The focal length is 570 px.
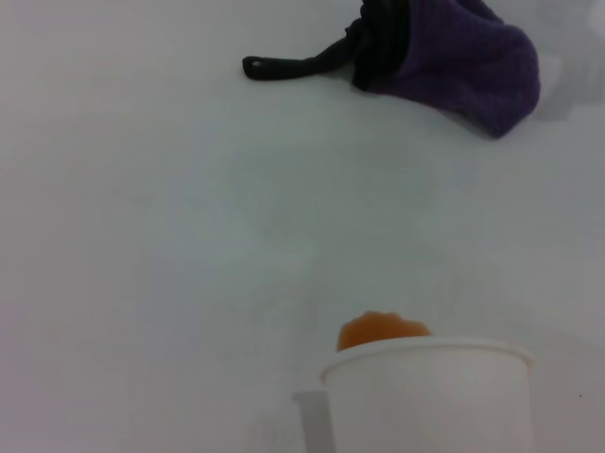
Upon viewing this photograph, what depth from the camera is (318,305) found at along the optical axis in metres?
0.258

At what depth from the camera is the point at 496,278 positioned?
0.260 metres

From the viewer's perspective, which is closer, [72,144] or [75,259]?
[75,259]

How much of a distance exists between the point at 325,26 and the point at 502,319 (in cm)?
21.8

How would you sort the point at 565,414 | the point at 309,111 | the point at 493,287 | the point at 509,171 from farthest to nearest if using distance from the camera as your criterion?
the point at 309,111, the point at 509,171, the point at 493,287, the point at 565,414

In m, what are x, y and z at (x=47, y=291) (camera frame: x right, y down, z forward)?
(-0.116, 0.029, 0.271)

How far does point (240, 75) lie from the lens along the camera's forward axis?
1.142ft

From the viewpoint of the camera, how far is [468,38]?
301 mm

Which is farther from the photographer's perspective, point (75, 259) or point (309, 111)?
point (309, 111)

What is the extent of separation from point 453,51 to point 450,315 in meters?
0.143

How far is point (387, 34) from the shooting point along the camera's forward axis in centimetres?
29.9

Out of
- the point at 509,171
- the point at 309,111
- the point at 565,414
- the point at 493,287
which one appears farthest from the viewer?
the point at 309,111

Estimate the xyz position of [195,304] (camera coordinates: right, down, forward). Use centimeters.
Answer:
(-4.6, 3.4, 26.3)

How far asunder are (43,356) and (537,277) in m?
0.220

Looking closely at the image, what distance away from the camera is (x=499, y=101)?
0.301 meters

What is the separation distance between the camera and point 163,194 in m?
0.300

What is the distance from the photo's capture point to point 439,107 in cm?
32.1

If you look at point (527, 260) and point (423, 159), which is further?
point (423, 159)

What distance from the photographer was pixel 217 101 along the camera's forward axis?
0.337 meters

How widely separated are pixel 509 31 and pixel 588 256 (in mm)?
123

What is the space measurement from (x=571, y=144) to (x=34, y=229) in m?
0.278

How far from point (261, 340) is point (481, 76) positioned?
0.182 m

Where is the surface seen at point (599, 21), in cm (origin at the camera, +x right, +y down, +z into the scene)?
(18.6, -12.8, 35.5)
